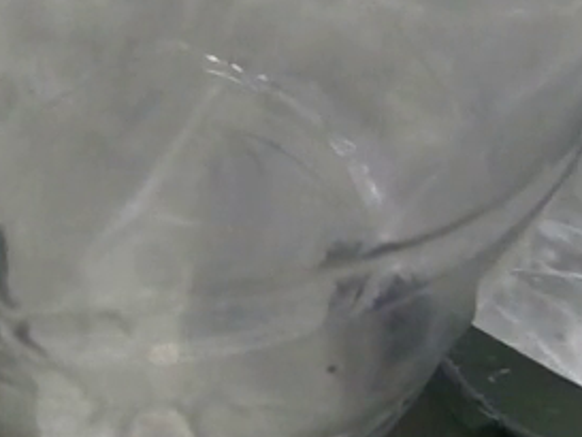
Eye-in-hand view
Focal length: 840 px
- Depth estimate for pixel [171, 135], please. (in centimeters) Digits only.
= 26.9
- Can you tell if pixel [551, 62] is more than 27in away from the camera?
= No
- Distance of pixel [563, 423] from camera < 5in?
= Yes
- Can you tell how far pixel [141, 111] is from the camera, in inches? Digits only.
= 10.7
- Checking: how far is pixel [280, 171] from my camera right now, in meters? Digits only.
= 0.272
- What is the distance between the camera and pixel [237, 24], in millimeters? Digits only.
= 276
